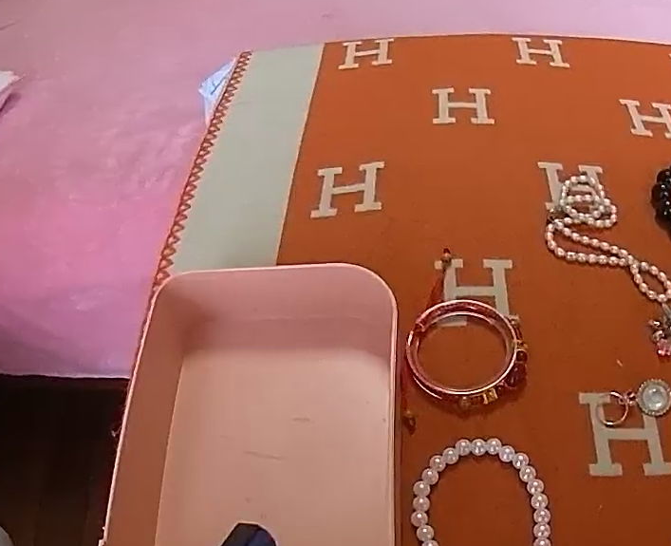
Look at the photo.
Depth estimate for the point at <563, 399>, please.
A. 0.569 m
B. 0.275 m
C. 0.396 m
B
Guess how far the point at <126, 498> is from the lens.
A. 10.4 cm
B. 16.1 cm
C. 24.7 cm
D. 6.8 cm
C
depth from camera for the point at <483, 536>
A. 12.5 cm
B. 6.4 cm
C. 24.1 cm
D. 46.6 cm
C
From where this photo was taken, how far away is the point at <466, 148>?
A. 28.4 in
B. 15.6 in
B
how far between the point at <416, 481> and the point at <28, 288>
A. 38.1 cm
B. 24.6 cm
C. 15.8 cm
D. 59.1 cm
D
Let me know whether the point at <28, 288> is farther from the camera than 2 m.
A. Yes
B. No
B
